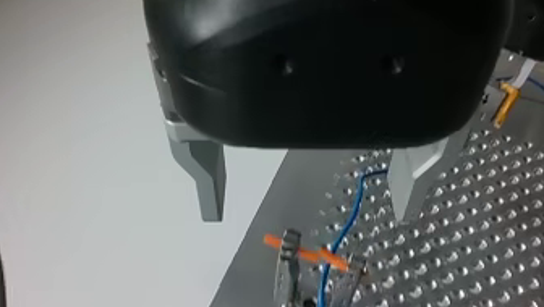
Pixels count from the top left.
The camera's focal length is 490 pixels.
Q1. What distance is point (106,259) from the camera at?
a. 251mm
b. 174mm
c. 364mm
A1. c

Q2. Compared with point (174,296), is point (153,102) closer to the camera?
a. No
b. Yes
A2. a

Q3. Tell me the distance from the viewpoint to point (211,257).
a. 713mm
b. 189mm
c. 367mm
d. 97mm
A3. c

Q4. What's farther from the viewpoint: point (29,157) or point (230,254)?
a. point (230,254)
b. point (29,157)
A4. b

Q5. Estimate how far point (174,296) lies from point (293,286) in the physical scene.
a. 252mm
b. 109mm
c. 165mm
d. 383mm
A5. c

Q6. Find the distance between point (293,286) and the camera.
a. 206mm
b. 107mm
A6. a

